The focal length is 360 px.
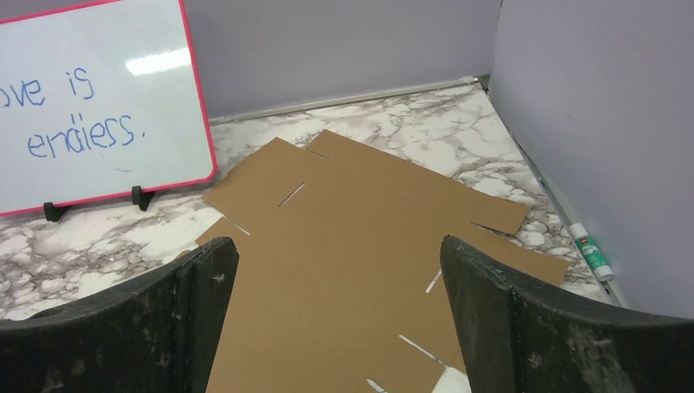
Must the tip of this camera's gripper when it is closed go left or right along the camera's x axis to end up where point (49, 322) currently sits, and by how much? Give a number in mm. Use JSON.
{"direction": "left", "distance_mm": 48}

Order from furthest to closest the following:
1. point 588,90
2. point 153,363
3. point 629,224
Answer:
point 588,90
point 629,224
point 153,363

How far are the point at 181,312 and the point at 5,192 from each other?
2.337ft

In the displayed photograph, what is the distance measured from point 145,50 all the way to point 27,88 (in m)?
0.204

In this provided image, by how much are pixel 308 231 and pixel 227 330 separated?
0.167 m

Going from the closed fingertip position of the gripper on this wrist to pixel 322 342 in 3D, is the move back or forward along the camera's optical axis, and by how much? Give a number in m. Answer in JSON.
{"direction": "forward", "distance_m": 0.254}

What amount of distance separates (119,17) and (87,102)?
0.464 ft

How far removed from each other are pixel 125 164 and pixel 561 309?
0.647 metres

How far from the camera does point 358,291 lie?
0.440 m

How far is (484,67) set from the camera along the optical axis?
28.23 inches

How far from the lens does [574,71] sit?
0.457 metres

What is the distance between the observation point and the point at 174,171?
22.38 inches

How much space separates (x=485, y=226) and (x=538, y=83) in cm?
25.3

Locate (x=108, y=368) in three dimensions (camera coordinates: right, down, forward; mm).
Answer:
(-49, 34, 71)

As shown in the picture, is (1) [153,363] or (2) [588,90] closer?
(1) [153,363]

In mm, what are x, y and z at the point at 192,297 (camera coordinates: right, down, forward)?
(-48, 30, 109)

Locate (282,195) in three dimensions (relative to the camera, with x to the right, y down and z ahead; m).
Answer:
(-0.106, -0.005, 0.565)

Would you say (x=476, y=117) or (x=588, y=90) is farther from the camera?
(x=476, y=117)

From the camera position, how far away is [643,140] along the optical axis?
0.363 meters

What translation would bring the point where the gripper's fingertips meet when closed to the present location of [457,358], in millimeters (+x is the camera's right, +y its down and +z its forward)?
(119, 150, 225)

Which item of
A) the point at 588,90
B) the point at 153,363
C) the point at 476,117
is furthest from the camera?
the point at 476,117

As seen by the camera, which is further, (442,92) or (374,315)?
(442,92)

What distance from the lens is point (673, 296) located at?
1.159ft

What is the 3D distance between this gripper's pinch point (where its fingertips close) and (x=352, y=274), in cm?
31.7

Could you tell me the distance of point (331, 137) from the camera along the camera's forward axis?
0.645 metres

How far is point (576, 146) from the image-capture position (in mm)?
476

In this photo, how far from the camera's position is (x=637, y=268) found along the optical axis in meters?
0.393
